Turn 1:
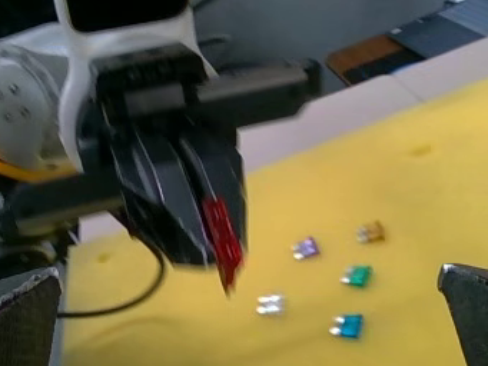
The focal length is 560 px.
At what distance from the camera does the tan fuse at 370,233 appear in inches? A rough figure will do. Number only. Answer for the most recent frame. 17
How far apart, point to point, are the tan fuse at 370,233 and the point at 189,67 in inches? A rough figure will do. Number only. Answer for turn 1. 11
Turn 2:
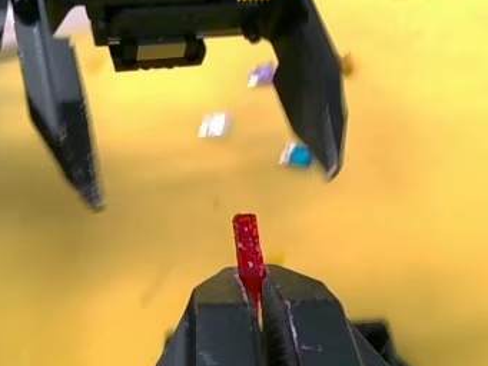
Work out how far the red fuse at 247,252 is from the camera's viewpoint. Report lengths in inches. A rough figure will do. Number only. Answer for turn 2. 4
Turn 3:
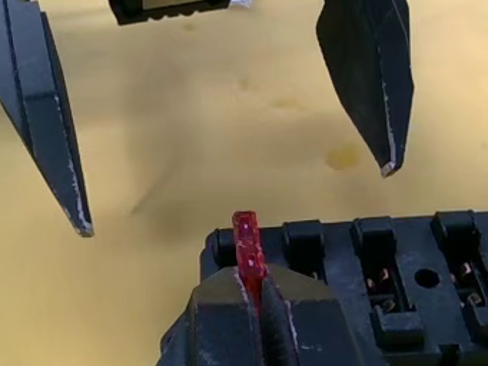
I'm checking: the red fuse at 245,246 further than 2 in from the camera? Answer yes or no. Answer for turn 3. Yes
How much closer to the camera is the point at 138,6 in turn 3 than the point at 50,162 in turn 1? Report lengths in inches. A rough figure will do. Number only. 6
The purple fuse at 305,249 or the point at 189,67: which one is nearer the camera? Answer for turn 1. point at 189,67
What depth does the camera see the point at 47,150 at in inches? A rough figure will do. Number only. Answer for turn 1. 12
